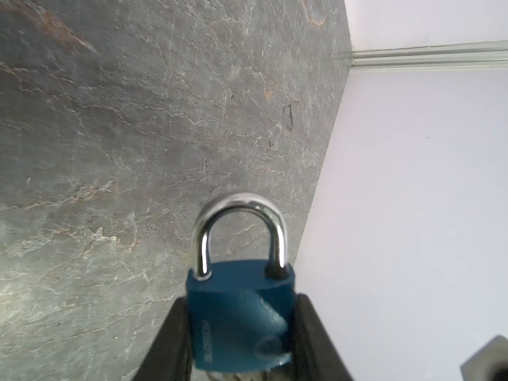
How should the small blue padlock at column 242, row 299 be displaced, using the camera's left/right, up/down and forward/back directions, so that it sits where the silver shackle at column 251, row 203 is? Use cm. 0.3 cm to the right / 2.8 cm up / 0.1 cm back
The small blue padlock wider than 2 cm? Yes
